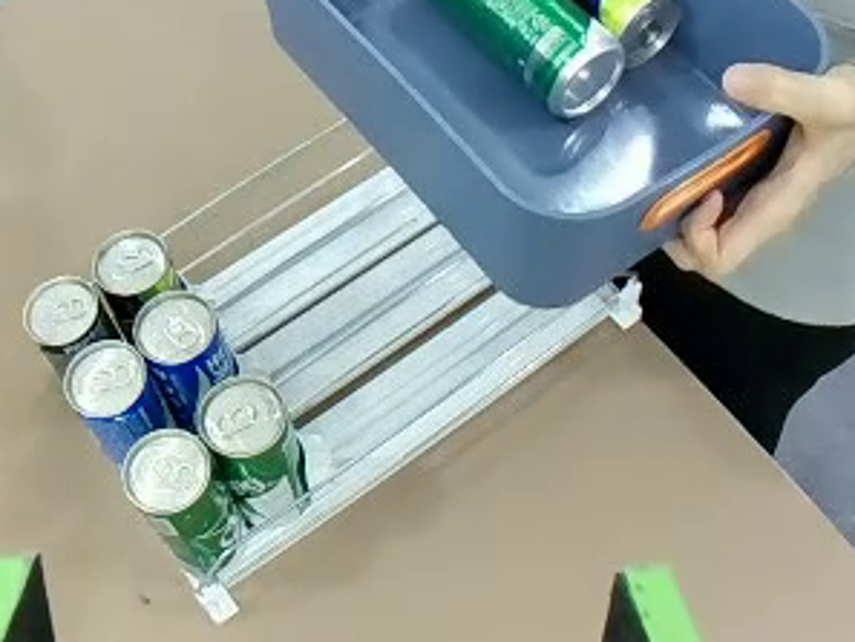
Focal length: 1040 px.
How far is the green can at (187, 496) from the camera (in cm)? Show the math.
True size: about 4.7 cm
Endpoints: (152, 526), (214, 475)
Apparent size = sqrt((214 - 152)^2 + (526 - 475)^2) = 80 px
Distance from the camera = focal length * true size / apparent size = 1040 * 4.7 / 80 = 61.1 cm
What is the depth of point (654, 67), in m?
0.540
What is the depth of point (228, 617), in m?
0.674
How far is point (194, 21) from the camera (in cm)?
96.3
